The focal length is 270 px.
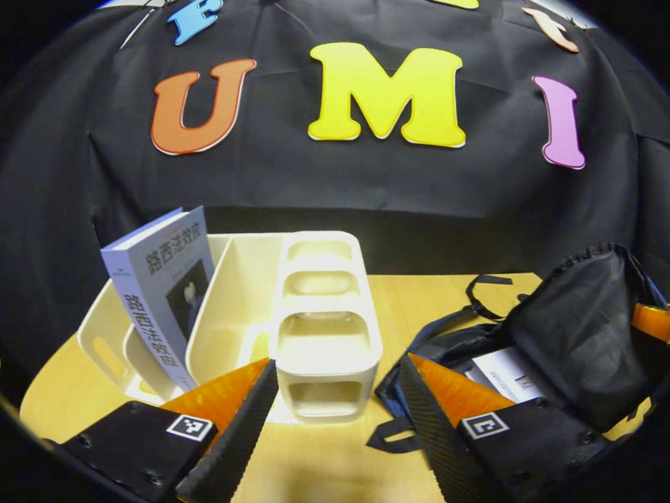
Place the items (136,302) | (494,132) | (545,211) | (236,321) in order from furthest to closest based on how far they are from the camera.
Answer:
(545,211) → (494,132) → (236,321) → (136,302)

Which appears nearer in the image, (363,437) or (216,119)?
(363,437)

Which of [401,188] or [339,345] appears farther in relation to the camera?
[401,188]

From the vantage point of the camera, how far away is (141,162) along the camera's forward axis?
1.660ft

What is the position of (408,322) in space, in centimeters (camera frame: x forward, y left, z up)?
(43.0, -13.0, -14.3)

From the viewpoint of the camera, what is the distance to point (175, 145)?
49.8cm

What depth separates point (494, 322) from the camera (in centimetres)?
42.2

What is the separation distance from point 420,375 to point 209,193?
1.967 ft

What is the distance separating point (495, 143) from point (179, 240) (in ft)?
1.987

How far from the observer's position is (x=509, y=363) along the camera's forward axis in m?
0.271

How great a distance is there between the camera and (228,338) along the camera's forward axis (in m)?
0.305

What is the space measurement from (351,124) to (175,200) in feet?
1.552

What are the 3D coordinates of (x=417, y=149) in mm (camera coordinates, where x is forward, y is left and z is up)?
(490, -176, 247)

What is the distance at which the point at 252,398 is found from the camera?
0.094 metres

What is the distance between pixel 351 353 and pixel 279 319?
78 millimetres

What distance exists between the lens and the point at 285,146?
1.672 feet

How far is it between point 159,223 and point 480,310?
1.816ft

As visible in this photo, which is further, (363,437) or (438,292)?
(438,292)

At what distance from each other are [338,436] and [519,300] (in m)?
0.520

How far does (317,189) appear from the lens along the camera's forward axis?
1.765 feet

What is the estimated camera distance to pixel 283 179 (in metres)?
0.535

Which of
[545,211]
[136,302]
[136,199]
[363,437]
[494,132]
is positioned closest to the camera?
[136,302]

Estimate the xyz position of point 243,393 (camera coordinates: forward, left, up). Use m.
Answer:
(0.097, 0.043, -0.075)
